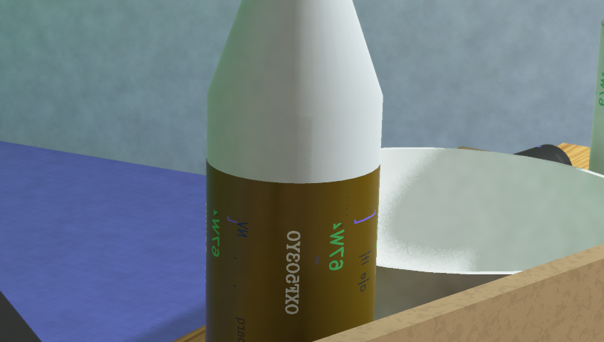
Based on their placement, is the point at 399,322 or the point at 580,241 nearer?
the point at 399,322

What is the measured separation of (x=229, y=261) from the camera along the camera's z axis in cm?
46.8

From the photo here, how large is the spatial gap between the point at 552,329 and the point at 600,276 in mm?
30

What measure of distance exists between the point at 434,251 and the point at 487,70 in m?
2.556

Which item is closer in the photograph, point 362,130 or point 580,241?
point 362,130

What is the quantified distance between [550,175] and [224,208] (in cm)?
26.1

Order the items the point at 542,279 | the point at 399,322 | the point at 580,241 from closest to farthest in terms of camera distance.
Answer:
the point at 399,322 → the point at 542,279 → the point at 580,241

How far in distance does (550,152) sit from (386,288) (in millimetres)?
315

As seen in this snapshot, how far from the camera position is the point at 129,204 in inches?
132.54

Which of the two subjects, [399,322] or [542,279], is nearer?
[399,322]

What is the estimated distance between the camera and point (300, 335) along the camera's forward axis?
1.532 feet

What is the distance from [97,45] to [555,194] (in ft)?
10.153

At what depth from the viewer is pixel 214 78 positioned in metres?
0.466

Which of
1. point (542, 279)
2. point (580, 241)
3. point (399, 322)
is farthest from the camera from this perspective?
point (580, 241)

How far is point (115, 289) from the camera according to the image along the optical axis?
280.9cm

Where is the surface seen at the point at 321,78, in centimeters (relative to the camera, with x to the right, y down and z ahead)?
(0.6, -3.0, 44.8)

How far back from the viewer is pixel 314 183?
45.3 cm

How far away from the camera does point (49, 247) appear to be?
3.046 m

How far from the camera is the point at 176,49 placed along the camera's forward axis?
3.572 meters

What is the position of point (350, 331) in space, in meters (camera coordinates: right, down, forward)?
(0.015, 0.050, 0.437)

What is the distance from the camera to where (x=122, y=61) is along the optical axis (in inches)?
143.95

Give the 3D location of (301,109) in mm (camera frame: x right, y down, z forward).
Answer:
(0, -20, 446)
